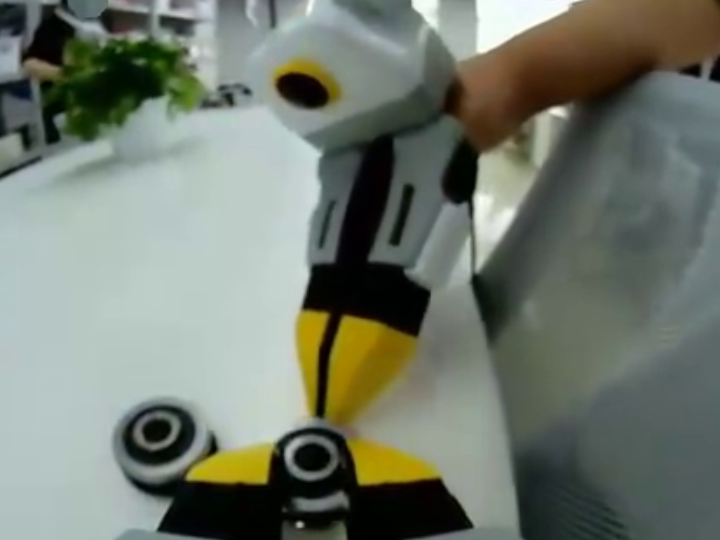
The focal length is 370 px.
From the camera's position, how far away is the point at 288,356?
0.193m

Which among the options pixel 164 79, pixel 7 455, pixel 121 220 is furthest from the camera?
pixel 164 79

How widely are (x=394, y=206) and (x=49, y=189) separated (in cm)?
71.9

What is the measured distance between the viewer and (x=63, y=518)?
0.288 ft

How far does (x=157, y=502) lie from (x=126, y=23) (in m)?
3.764

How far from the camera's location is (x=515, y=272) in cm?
24.4

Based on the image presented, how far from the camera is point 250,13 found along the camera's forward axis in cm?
161.6

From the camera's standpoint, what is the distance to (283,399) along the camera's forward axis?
16.6cm

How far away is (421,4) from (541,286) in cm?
522.5

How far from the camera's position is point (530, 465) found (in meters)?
0.151

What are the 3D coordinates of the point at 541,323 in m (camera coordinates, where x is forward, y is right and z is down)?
(0.206, 0.111, 0.031)

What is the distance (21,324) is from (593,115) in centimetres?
43.3

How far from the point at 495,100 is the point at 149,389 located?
24.8cm

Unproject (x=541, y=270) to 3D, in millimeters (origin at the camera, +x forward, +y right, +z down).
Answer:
(221, 118, 0)

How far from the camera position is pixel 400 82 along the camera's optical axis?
126 millimetres

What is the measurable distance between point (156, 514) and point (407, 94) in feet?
0.618

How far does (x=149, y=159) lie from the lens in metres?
0.653

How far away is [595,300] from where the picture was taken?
0.175 meters

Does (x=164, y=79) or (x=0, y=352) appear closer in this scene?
(x=0, y=352)

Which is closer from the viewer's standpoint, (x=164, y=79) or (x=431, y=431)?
(x=431, y=431)

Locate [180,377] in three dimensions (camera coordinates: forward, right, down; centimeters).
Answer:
(17.1, -9.2, 5.6)

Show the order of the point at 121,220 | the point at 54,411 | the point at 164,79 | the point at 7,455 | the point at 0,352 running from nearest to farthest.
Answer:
1. the point at 7,455
2. the point at 54,411
3. the point at 0,352
4. the point at 121,220
5. the point at 164,79

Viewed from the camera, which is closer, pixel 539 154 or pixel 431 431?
pixel 431 431
